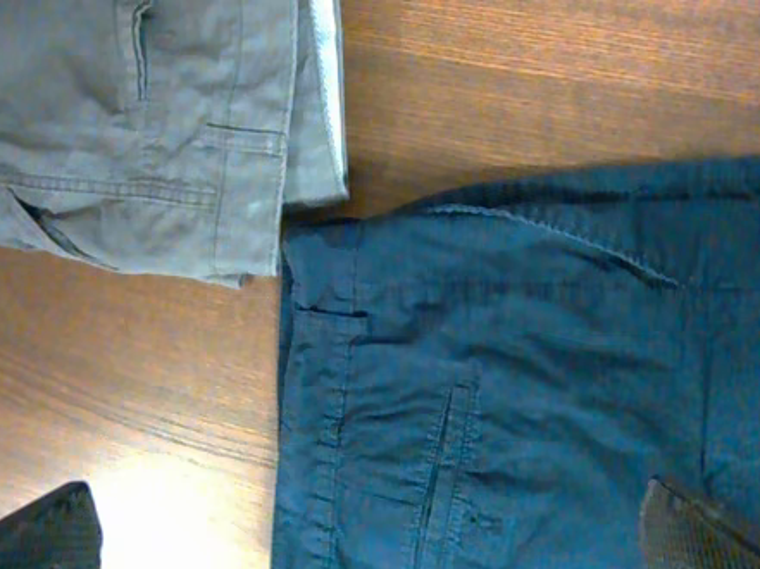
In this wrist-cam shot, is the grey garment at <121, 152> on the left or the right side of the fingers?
Easy: left.

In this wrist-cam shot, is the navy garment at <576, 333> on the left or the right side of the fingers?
Easy: right.

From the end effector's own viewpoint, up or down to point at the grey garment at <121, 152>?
Should be up.

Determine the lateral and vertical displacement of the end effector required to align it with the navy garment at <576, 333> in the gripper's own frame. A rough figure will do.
It's 11 cm right and 8 cm down.

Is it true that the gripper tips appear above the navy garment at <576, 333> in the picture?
No.

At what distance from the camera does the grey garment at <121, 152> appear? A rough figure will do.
33 cm.

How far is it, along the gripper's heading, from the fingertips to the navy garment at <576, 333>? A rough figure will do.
Approximately 21 cm.

